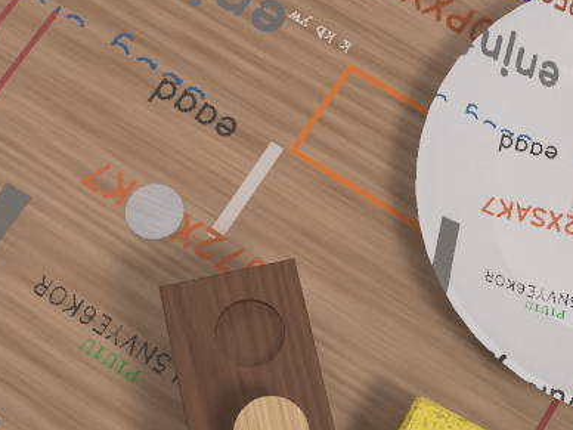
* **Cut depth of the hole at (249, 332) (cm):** 0.4
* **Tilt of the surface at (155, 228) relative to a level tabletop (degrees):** 0
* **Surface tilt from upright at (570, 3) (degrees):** 51
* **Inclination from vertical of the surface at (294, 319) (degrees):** 90
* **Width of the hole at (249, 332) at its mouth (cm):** 2.4
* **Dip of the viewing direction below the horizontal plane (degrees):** 71
